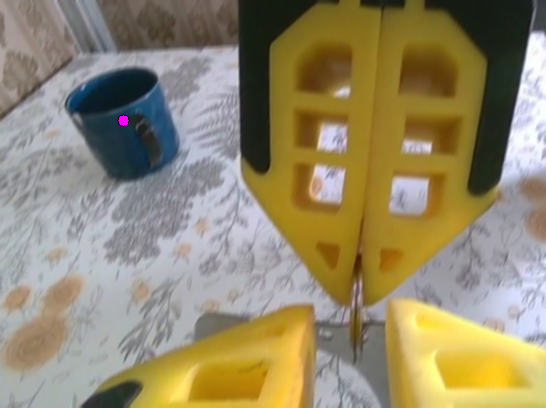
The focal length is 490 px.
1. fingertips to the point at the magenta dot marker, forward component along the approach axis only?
About 34.0cm along the axis.
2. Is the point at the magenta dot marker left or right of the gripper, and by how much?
20.3cm left, more or less.
